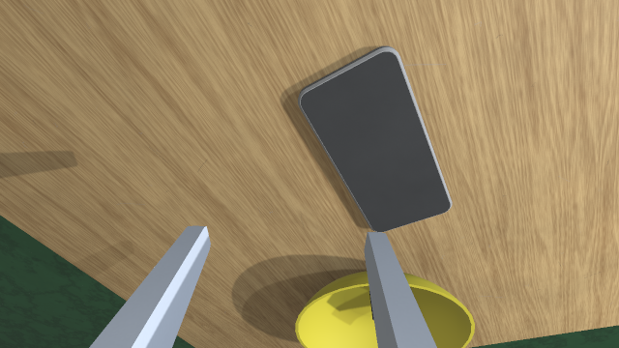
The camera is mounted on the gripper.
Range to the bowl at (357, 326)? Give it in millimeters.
The bowl at (357, 326) sits about 335 mm away.

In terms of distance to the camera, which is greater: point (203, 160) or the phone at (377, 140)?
Point (203, 160).

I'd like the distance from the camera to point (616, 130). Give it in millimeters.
188 mm or so.

